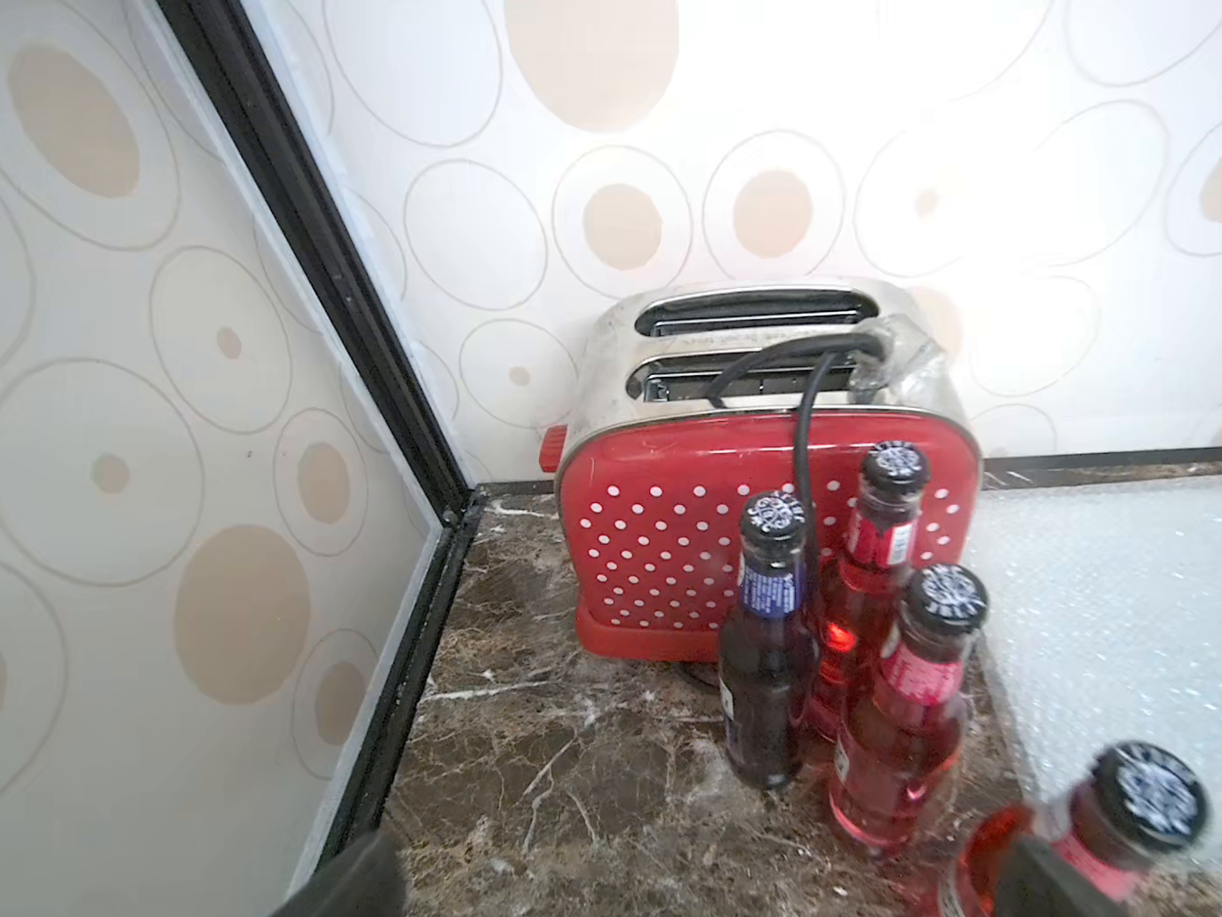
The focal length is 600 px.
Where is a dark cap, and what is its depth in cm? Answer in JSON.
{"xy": [1147, 789], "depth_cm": 16.3}
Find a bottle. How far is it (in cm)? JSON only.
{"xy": [905, 719], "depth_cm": 24.5}
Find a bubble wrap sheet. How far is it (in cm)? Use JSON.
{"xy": [1207, 619], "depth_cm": 42.7}
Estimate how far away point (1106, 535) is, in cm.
48.0
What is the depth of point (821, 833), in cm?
36.0
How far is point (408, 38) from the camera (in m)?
0.362
